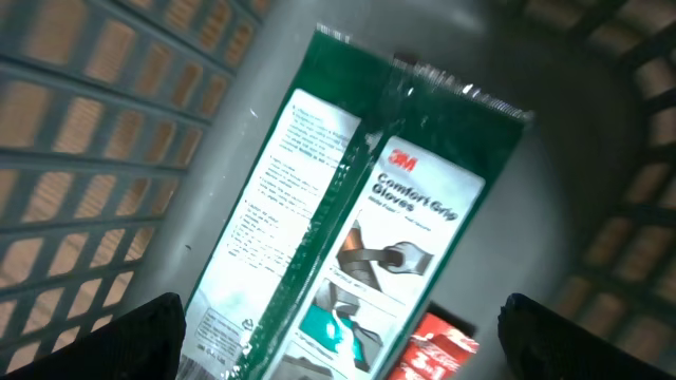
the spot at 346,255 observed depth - 8.3 inches
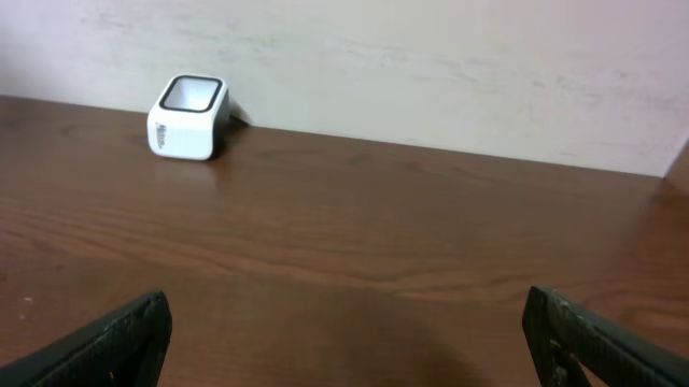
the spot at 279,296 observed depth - 11.8 inches
